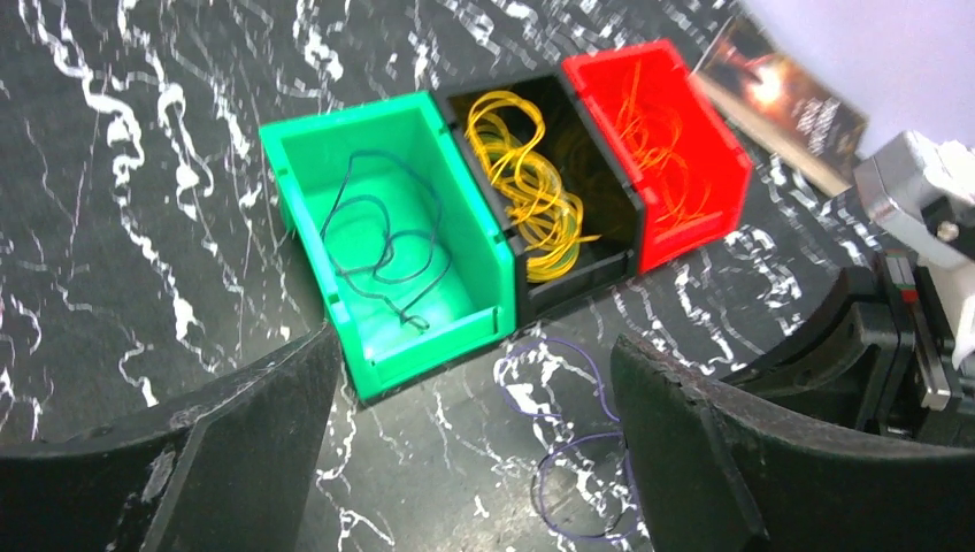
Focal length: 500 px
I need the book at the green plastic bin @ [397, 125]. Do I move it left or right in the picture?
Left
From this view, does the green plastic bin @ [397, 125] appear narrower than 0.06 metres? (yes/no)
No
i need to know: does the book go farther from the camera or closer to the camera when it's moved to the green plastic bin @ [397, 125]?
Closer
